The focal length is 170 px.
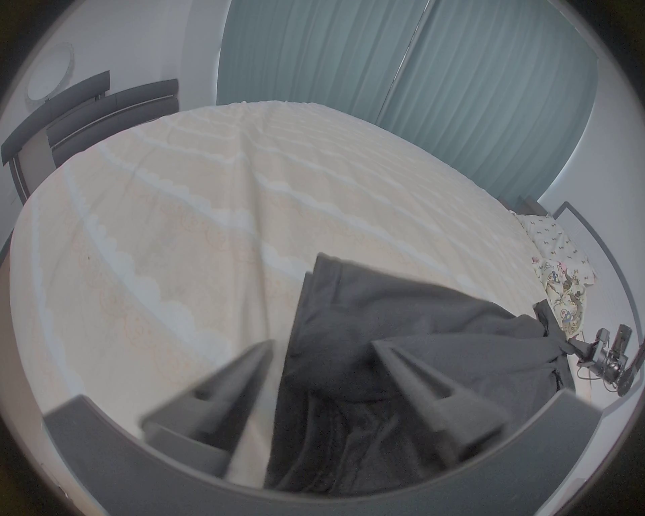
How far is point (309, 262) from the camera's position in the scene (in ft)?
0.404

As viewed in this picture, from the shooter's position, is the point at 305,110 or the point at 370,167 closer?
the point at 370,167

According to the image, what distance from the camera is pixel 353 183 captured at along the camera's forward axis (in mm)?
223

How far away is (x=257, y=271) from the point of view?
10.5 cm

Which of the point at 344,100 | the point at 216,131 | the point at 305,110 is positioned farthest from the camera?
the point at 344,100

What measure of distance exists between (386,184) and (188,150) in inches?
12.03

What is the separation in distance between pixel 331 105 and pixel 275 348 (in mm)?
1713

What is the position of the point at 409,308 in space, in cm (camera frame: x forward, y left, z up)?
(12.2, -6.7, -3.9)

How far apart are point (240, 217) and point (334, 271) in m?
0.084

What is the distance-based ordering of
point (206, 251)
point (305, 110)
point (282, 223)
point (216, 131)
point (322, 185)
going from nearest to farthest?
1. point (206, 251)
2. point (282, 223)
3. point (322, 185)
4. point (216, 131)
5. point (305, 110)

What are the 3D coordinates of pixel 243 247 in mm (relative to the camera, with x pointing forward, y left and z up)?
(112, 53, 7)

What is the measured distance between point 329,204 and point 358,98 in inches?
59.85

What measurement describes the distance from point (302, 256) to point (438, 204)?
1.033ft

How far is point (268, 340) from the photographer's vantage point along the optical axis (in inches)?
3.21

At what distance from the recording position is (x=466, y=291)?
0.154m

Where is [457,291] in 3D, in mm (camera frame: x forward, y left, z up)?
(148, -138, -34)

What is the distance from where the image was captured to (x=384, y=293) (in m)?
0.126

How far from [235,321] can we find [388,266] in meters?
0.121

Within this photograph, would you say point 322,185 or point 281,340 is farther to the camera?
point 322,185

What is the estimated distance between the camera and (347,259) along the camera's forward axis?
0.134 metres

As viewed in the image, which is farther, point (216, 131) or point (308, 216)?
point (216, 131)

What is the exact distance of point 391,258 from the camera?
5.89 inches

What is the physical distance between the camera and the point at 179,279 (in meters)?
0.086
